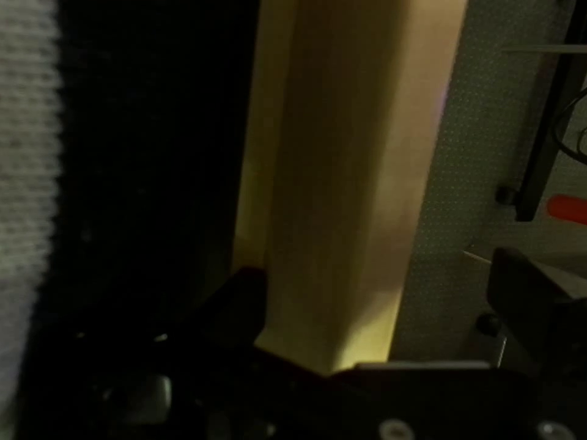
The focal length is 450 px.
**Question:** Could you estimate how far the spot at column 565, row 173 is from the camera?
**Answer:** about 53.5in

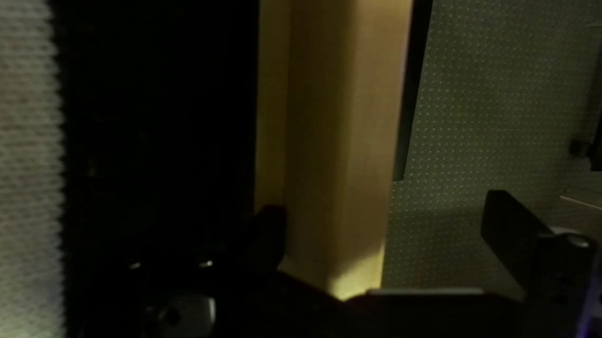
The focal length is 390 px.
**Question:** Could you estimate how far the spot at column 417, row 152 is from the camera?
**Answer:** about 38.4in

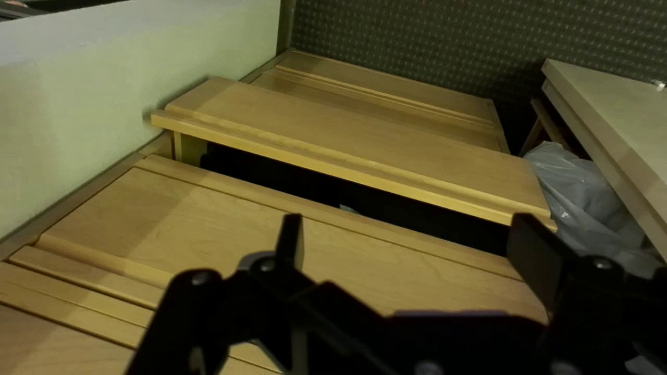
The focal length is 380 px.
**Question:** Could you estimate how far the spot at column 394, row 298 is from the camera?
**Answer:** about 17.9in

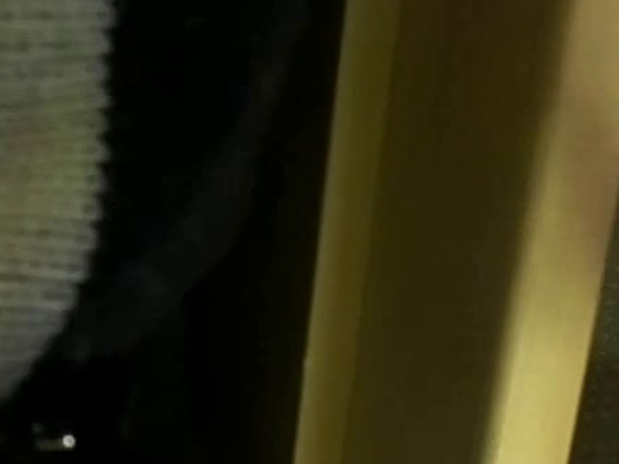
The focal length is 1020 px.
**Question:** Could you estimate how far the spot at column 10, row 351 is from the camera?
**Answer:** about 4.7in

